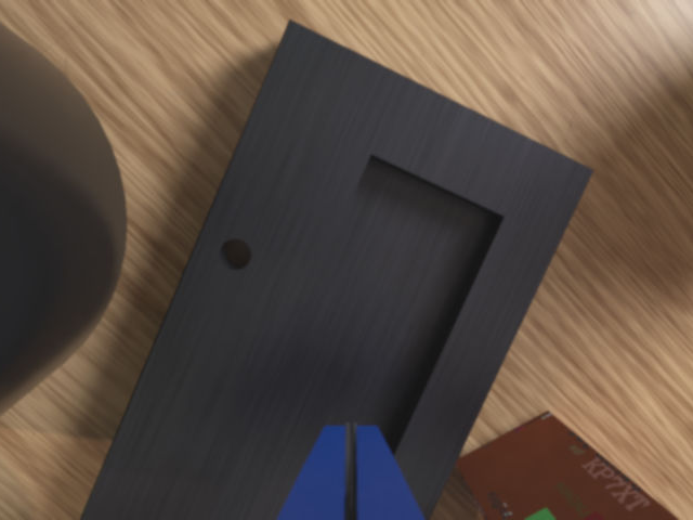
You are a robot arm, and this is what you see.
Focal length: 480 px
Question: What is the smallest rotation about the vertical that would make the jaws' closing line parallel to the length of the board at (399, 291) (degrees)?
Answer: 66

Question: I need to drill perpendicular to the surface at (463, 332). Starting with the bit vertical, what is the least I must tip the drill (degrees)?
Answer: 0

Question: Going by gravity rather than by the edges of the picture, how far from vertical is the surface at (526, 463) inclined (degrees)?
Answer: 0

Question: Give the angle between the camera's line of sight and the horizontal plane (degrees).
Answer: 82

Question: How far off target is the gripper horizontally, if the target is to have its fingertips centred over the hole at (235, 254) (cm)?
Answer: 4.8

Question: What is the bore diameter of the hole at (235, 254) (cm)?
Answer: 0.8

